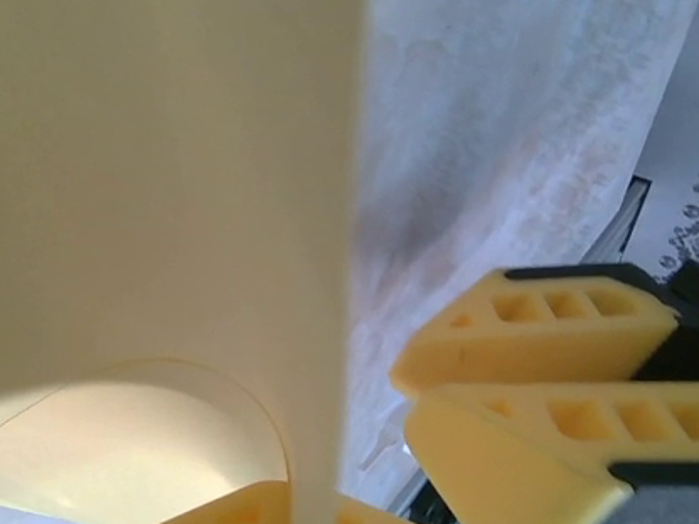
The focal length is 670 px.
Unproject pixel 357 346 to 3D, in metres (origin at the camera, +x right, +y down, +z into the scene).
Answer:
(0.002, 0.026, 0.209)

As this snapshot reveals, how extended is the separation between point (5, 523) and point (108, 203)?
0.059 meters

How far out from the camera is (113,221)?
0.101 m

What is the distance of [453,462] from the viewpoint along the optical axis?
116mm

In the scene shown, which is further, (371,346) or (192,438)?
(371,346)

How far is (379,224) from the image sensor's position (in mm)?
185

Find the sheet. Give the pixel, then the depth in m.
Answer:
(61, 118), 0.086 m

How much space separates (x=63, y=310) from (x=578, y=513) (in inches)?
3.31

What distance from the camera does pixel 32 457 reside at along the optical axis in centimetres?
10.7

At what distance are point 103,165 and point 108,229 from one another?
0.037 feet

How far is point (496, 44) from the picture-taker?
20.1 centimetres

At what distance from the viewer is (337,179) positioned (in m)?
0.156

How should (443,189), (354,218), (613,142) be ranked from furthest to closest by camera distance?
(613,142)
(443,189)
(354,218)

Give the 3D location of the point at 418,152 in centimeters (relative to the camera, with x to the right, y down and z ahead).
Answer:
(1.9, -3.0, 18.6)

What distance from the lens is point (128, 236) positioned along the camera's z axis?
0.346 feet

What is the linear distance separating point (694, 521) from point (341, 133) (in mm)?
97

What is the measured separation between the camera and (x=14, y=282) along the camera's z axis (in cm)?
9.0
